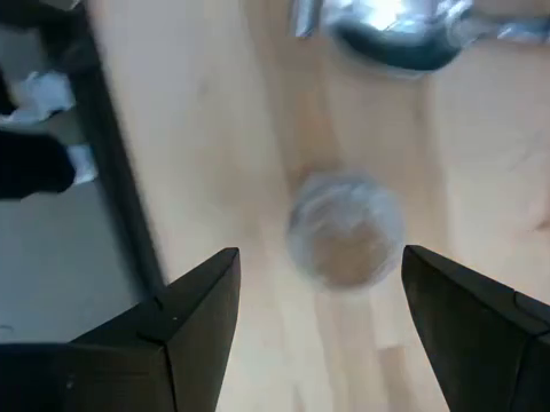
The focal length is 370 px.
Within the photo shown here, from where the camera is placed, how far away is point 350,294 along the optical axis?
18.8 centimetres

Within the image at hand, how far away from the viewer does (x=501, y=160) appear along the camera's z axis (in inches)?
6.38

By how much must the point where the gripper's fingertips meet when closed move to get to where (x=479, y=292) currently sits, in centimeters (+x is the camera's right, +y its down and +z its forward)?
(2.5, 0.0, -3.6)

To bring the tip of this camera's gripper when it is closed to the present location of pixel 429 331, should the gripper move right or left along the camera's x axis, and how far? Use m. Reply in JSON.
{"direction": "right", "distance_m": 0.021}

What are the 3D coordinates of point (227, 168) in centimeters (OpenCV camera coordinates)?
(-2.3, -1.8, 18.2)

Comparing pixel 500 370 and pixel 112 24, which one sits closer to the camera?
pixel 500 370

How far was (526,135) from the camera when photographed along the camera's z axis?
0.519 feet

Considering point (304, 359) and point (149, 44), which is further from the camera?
point (304, 359)

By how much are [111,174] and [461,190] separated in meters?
0.170

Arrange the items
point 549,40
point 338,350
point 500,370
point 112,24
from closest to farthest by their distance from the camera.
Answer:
1. point 500,370
2. point 549,40
3. point 112,24
4. point 338,350

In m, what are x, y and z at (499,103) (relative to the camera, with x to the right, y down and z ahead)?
(0.098, -0.045, 0.157)

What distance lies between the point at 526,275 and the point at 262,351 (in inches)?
5.43

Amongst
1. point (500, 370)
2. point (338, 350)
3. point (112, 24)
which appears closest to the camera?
point (500, 370)

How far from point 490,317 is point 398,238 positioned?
0.370 ft

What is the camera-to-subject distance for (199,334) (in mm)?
73

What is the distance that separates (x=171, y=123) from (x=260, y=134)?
0.043 metres

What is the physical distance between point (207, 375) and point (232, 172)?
0.380 ft

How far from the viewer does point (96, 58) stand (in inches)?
6.96

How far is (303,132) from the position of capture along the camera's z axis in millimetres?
174

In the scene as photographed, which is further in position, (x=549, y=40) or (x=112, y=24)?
(x=112, y=24)

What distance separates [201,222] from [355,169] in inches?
3.17

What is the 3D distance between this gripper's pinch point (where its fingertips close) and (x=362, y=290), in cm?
8.5

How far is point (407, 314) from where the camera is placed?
186 mm

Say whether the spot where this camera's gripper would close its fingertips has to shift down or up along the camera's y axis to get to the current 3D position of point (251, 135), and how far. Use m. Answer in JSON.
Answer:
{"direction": "up", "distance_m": 0.051}

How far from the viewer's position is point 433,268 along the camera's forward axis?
8.7 centimetres

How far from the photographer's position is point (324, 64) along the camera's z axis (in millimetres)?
166

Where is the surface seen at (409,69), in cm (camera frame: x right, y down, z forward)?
(5.6, -5.7, 15.3)
